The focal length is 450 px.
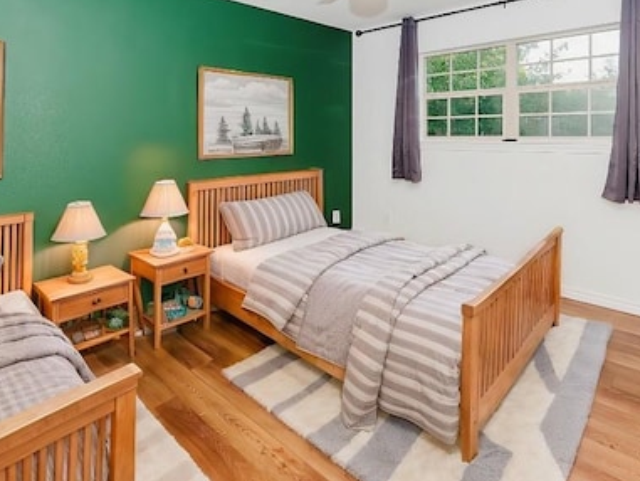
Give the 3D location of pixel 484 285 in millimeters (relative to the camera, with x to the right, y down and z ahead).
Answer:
(969, 251, 2620)

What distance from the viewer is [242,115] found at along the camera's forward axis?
4.05 metres

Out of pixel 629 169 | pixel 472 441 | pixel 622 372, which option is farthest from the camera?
pixel 629 169

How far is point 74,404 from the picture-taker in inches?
47.9

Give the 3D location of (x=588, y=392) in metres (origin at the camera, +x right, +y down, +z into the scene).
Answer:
(1.52, 0.85, 2.55)

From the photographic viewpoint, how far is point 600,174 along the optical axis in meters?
3.55

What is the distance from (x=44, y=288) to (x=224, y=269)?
3.80ft

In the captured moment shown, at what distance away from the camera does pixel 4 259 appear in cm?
285

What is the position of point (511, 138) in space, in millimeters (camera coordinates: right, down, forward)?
(1781, -952, 4027)

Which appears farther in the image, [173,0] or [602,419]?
[173,0]

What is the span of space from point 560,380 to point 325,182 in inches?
121

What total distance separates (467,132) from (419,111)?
565 mm

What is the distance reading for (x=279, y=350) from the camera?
321 cm

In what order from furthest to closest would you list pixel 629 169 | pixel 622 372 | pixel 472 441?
pixel 629 169 > pixel 622 372 > pixel 472 441

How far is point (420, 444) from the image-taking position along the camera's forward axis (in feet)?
7.29

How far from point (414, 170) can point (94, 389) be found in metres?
3.91

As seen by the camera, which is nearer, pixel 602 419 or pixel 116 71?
pixel 602 419

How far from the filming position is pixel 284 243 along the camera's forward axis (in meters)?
3.76

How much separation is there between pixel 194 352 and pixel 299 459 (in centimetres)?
133

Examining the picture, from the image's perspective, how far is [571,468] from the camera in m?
2.04

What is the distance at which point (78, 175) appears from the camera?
3.17 metres

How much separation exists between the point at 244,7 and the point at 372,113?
1.83 m

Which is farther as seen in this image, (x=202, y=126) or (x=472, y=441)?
(x=202, y=126)
